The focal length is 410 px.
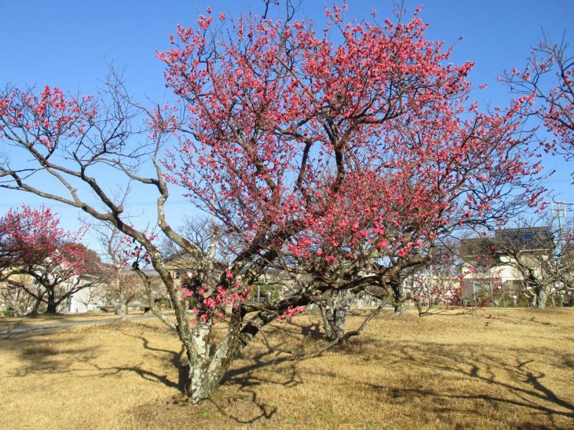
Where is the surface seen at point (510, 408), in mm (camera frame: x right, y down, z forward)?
(3820, 3315, 7186)

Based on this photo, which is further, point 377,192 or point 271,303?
point 271,303

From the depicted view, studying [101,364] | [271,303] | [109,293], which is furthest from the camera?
[109,293]

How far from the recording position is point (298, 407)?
7.49m

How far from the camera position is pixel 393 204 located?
589 cm

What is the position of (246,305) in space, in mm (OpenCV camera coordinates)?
(-688, 1535, 7050)

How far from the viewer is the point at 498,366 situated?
1019 cm

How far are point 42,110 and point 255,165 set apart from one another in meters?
3.95

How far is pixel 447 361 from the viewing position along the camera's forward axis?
1082 centimetres

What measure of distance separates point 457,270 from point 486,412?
22.6 ft

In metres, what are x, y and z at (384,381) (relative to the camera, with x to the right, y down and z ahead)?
(2.12, 3.64, 9.12)

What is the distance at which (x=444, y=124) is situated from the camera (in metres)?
7.39

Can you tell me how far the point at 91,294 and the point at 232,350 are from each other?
2983 centimetres

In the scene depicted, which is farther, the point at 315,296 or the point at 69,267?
the point at 69,267

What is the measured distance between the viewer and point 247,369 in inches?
409

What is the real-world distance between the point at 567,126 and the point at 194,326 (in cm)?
679

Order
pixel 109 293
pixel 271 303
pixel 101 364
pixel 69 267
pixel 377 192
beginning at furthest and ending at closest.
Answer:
pixel 109 293
pixel 69 267
pixel 101 364
pixel 271 303
pixel 377 192

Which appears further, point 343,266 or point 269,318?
point 269,318

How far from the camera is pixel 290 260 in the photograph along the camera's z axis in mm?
6545

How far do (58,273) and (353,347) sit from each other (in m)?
18.2

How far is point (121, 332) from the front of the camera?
15530mm

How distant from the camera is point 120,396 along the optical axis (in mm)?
8160

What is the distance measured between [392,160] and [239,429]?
510 cm
